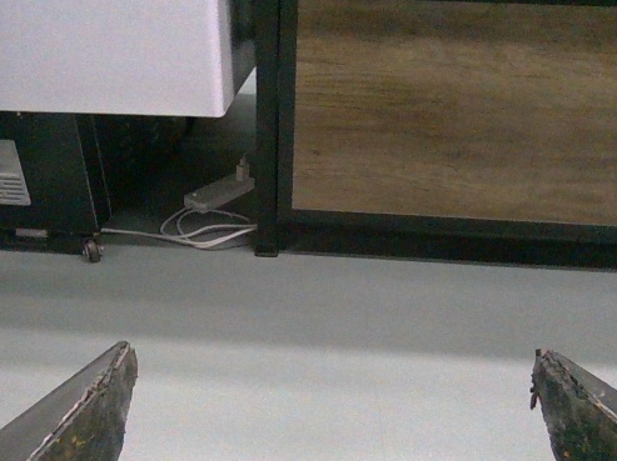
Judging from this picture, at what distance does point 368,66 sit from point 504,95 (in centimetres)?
24.9

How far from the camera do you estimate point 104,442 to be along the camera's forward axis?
8.2 cm

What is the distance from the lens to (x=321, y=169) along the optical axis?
992 mm

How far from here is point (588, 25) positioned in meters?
0.858

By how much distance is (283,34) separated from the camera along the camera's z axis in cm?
87.9

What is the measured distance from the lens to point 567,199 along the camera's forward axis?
1004 mm

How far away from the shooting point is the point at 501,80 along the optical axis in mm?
904

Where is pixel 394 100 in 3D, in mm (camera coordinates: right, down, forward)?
(156, -235, 926)

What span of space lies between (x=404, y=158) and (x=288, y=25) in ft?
1.056

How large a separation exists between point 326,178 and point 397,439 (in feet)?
1.660

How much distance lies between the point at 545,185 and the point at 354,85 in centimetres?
42.2

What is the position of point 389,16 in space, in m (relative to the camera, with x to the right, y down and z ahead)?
(0.136, -0.358, 0.863)

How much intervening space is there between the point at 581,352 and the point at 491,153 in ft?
1.294

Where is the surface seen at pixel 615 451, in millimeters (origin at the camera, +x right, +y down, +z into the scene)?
(47, 34, 76)

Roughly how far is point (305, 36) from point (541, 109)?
17.38 inches

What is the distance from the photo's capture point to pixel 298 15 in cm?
86.7

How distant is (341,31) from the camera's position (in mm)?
876

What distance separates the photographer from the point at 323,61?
2.950ft
